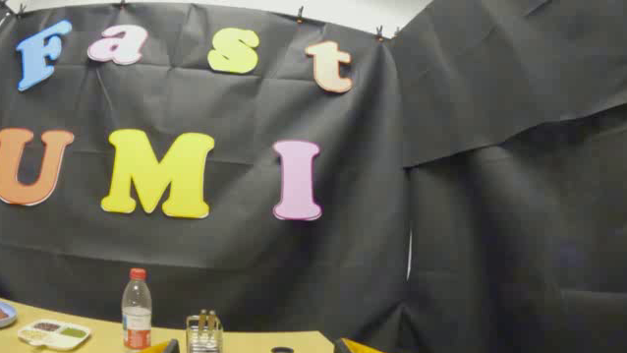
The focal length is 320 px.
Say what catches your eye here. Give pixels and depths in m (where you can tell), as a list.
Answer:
- red cap (139, 274): 0.530 m
- small divided dish (56, 333): 0.445 m
- little clear holder (203, 337)

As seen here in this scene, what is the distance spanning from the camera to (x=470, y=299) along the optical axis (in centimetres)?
77.1

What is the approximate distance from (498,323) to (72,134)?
146.7cm

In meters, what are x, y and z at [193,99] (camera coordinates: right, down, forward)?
(-0.414, -0.318, 1.031)

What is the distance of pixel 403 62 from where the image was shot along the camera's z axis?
1.24m

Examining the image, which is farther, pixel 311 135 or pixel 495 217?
pixel 311 135

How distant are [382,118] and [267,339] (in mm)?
968

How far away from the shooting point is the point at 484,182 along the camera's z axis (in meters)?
0.82

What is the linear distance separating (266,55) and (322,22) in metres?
0.38

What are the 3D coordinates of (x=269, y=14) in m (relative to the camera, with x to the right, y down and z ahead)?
(-0.165, -0.836, 1.229)

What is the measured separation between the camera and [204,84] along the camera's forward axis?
1058 millimetres

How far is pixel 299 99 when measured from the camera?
3.788ft

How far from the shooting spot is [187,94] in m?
1.02

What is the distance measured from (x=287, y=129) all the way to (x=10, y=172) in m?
1.02

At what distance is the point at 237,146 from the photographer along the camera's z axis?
1051 millimetres

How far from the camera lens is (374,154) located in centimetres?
115.6

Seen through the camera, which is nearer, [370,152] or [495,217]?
[495,217]

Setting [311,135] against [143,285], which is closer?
[143,285]
